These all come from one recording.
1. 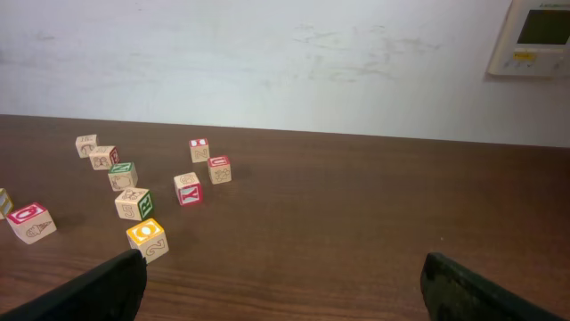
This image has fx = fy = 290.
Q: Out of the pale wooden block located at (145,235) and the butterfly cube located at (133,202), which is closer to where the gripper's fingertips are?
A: pale wooden block
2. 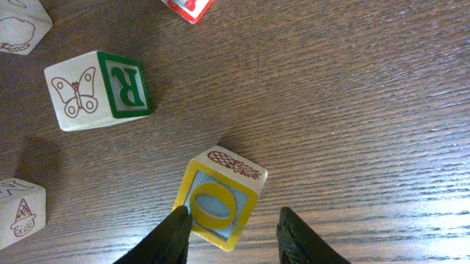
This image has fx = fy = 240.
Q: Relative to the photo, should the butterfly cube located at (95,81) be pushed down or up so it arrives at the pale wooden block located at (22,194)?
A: down
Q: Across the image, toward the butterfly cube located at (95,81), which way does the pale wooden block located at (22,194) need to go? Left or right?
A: right
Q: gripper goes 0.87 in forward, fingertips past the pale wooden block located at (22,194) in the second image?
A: no
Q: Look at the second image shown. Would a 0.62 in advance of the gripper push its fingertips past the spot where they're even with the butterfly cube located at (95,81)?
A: no
